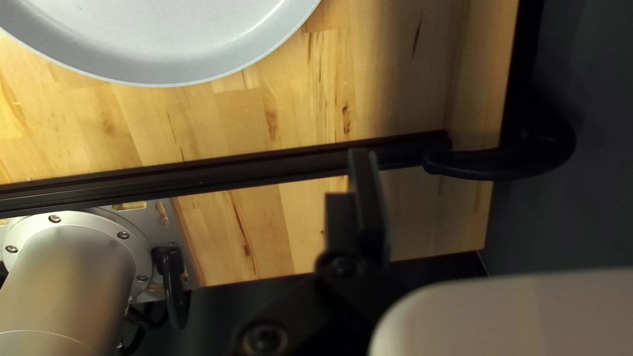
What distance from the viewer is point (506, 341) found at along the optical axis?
0.226 feet

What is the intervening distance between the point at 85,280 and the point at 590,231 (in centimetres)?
41.9

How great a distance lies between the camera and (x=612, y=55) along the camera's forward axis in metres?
0.370

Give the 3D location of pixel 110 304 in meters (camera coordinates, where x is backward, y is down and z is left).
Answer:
(-0.386, 0.098, 0.159)

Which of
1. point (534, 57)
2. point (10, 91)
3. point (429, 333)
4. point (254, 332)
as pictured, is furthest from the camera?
point (534, 57)

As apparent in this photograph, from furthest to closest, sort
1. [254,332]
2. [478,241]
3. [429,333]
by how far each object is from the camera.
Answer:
[478,241]
[254,332]
[429,333]

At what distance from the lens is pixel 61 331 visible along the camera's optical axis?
0.343 meters

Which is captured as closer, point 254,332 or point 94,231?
point 254,332

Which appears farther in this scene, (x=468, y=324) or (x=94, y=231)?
(x=94, y=231)

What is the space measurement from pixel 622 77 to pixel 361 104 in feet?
0.625

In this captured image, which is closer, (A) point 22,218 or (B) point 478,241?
(A) point 22,218

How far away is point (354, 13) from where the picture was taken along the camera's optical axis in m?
0.346

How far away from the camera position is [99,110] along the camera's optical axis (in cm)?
37.3

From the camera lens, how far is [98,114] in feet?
1.233

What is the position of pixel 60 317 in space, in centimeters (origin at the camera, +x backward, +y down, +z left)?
(-34.9, 9.8, 17.9)

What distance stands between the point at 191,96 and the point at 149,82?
0.041 metres

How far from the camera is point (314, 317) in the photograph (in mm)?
98

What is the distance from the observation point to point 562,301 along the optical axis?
7.4cm

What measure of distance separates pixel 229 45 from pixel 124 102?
0.310 ft

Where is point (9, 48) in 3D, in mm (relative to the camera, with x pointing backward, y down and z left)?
(-339, -88, 209)

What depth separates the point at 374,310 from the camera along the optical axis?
9.1 cm

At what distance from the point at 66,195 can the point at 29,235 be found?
0.055 metres

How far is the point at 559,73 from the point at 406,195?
160 millimetres
